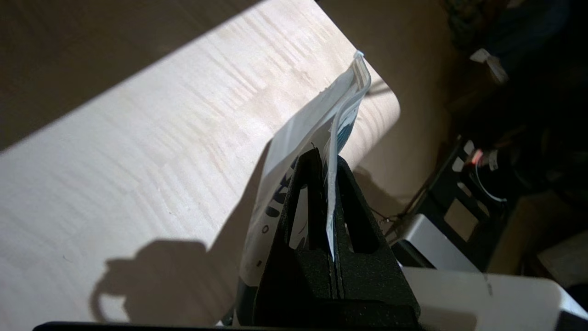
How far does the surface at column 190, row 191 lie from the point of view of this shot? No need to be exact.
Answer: 25 centimetres.
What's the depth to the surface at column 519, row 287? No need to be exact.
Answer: 23 centimetres.
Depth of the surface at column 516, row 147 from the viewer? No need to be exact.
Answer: 46 centimetres.
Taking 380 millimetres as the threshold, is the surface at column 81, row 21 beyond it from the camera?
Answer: No.
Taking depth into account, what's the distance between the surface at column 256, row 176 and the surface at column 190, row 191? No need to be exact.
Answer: 6 centimetres.
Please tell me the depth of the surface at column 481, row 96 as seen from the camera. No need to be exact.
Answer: 129 centimetres.
